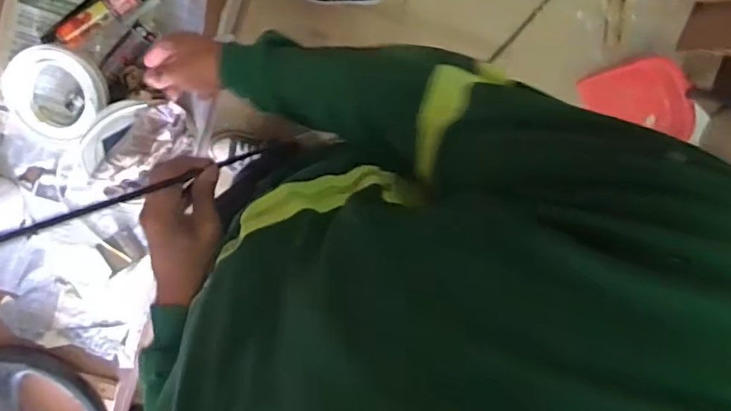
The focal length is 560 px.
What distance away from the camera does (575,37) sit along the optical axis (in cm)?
153.7

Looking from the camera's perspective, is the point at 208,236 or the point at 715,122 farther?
the point at 715,122

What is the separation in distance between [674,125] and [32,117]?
1.51m

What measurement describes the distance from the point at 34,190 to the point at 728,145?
163.1 centimetres

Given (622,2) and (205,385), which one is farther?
(622,2)

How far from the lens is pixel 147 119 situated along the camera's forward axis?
80.7cm

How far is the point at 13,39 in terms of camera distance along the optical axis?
949 mm

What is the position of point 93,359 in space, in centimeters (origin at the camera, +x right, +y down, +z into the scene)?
(-54.6, 30.7, 109.1)

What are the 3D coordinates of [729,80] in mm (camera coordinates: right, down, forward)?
(906, -321, 1538)

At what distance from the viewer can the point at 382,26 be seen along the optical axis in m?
1.47

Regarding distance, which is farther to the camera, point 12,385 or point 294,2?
point 294,2

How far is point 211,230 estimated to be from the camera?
547 millimetres

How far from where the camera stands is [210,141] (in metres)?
1.38

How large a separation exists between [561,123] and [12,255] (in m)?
1.06

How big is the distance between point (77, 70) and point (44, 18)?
0.14m

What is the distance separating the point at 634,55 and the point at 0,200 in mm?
1521

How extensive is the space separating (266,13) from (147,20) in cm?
49.2

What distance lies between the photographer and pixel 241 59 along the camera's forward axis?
566mm

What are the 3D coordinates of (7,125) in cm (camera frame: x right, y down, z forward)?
(-67.5, -14.8, 97.5)

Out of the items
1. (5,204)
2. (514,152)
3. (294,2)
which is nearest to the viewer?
(514,152)

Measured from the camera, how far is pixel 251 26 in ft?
4.69

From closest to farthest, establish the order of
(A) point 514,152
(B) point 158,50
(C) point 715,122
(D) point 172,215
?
1. (A) point 514,152
2. (D) point 172,215
3. (B) point 158,50
4. (C) point 715,122

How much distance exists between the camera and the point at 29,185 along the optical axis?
39.72 inches
